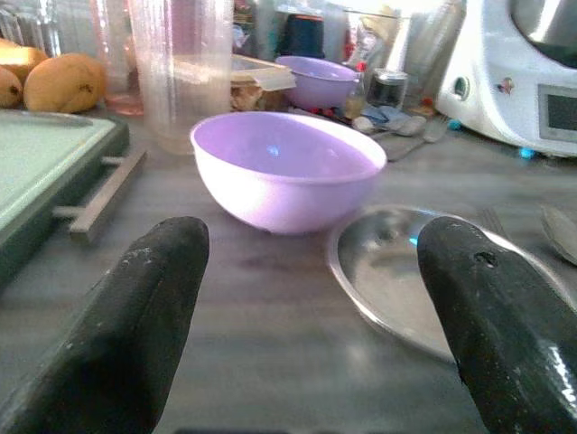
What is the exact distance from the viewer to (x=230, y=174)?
0.713ft

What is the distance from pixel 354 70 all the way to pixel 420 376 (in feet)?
1.94

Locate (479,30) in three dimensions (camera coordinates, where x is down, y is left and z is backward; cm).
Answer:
(-26.9, -27.5, -52.1)

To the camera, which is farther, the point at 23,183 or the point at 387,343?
the point at 23,183

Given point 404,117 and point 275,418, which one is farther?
point 404,117

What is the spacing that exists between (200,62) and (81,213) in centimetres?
18.2

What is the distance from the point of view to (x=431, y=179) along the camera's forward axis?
406 mm

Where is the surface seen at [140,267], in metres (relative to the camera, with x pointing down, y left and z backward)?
(0.009, 0.027, -0.068)

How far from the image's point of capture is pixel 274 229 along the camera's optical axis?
0.795ft

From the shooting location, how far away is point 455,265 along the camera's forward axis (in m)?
0.08

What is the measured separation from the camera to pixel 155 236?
3.18 inches

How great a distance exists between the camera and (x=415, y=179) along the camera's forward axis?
0.40 meters

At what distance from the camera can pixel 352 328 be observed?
200 mm

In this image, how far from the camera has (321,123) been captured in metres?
0.32

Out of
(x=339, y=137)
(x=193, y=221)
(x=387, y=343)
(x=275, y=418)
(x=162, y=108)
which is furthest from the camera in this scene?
(x=162, y=108)

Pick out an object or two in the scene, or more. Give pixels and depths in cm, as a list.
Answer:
- lilac bowl (285, 168): 31.1 cm

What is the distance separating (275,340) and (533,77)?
54.8cm

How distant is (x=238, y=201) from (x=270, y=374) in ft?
0.34
